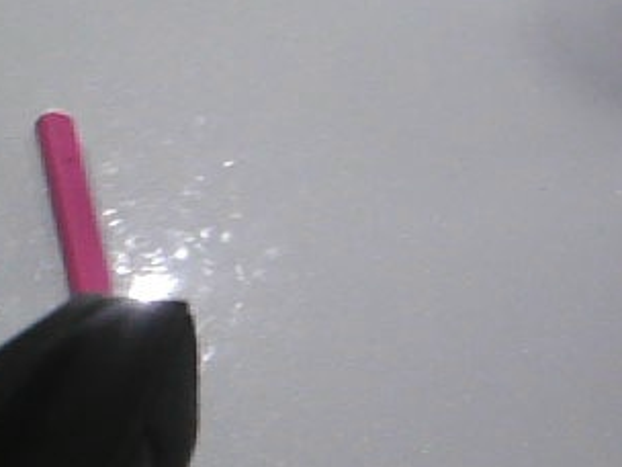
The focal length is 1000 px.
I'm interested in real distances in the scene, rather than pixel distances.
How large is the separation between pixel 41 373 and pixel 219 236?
312 millimetres

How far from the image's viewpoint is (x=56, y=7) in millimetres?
486

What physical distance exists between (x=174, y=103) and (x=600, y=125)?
18.5cm

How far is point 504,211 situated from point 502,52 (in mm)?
84

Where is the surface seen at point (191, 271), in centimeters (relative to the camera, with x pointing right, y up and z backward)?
(-4.6, -1.4, -40.4)

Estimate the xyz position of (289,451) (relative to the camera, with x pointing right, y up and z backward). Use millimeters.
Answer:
(-7, -76, -363)

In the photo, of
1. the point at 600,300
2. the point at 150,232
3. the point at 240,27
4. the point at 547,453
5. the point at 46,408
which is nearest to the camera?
the point at 46,408

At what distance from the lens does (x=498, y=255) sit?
389 millimetres

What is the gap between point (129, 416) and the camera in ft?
0.313

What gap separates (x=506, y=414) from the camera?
358 mm

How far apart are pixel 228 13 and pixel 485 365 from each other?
0.688 feet

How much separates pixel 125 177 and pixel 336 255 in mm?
98

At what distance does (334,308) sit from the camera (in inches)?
15.26

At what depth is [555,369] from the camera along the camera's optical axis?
0.363m

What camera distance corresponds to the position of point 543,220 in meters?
0.394

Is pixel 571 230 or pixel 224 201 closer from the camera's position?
pixel 571 230

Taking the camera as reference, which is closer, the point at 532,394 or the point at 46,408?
the point at 46,408

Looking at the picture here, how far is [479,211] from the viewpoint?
400 mm

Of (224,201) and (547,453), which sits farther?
(224,201)

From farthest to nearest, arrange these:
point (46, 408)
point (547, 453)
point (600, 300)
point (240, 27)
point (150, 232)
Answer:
point (240, 27) → point (150, 232) → point (600, 300) → point (547, 453) → point (46, 408)

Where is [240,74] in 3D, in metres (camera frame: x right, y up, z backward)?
(-0.032, 0.071, -0.451)

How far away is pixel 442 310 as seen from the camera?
38.1cm

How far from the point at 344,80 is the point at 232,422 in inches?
6.20
